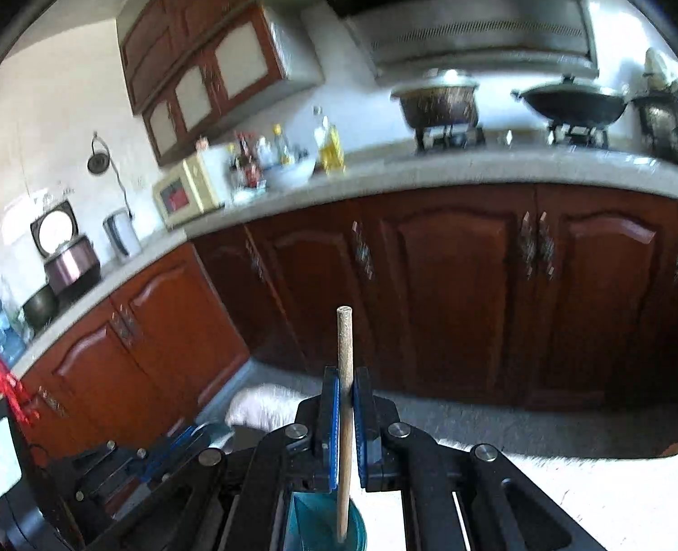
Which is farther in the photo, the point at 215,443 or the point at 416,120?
the point at 416,120

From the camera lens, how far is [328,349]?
38.32 inches

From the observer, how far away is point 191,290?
1.03 metres

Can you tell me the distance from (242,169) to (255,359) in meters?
0.90

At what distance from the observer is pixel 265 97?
94.2 cm

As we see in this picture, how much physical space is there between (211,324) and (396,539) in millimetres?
1110

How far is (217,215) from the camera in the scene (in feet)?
2.87

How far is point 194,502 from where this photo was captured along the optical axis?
0.143 ft

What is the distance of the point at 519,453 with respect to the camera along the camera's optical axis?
0.56 meters

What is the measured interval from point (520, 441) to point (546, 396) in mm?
157

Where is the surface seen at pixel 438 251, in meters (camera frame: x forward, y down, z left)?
(0.597, -0.058, -0.222)

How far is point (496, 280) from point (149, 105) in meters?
1.81

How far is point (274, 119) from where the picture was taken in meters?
1.17

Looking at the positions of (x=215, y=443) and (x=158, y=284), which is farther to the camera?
(x=158, y=284)

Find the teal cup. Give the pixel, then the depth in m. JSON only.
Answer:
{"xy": [359, 534], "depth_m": 0.138}

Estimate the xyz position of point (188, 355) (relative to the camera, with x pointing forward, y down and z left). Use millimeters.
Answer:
(1007, 316, 629)

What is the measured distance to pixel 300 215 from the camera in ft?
2.38

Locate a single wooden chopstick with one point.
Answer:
(345,419)

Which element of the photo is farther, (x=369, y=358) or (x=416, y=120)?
(x=369, y=358)
